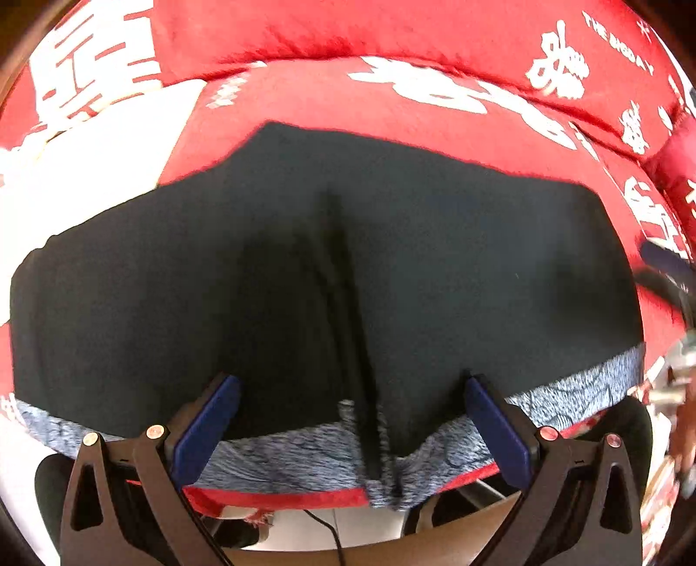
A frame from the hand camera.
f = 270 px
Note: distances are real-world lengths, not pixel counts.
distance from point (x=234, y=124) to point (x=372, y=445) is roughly two hundred seventy-three millimetres
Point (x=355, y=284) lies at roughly one hundred twenty millimetres from the camera.
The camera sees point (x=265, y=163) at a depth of one hundred thirty-six millimetres.
